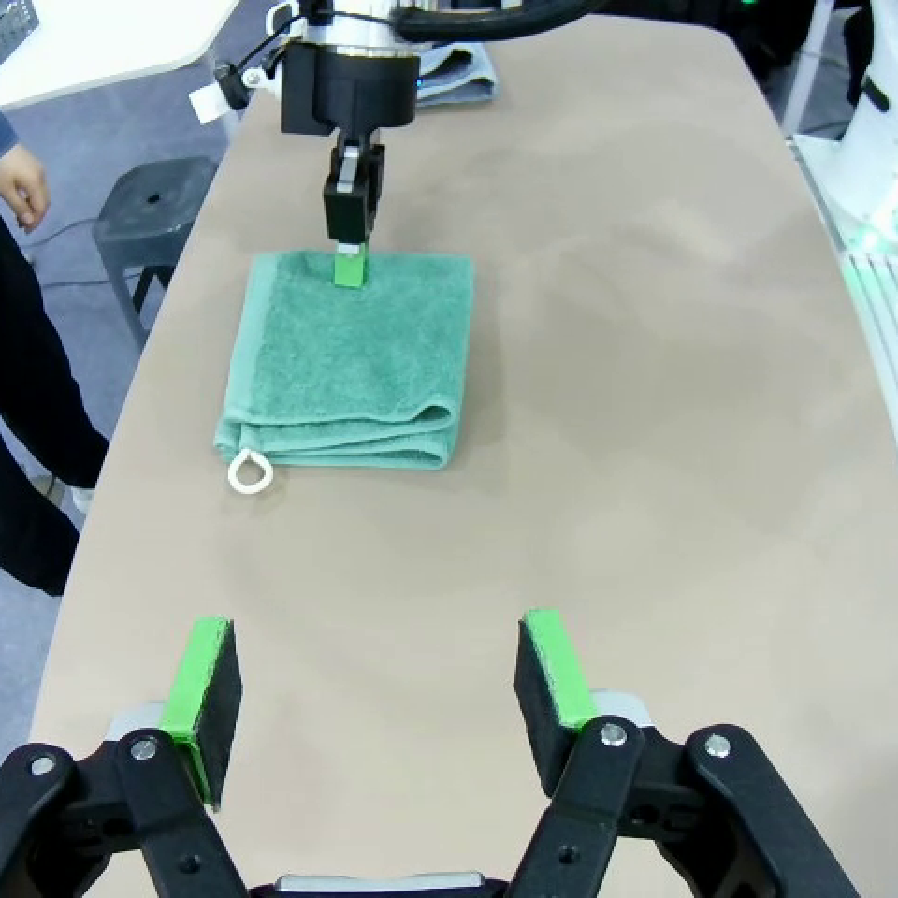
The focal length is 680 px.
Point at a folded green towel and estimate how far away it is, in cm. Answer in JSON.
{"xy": [352, 358], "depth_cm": 47.7}
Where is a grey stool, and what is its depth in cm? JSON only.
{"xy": [165, 197], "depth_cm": 136.9}
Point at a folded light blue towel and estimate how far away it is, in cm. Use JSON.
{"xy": [455, 72], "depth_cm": 62.9}
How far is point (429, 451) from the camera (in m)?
0.445
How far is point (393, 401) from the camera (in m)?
0.462
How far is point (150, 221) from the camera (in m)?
1.333
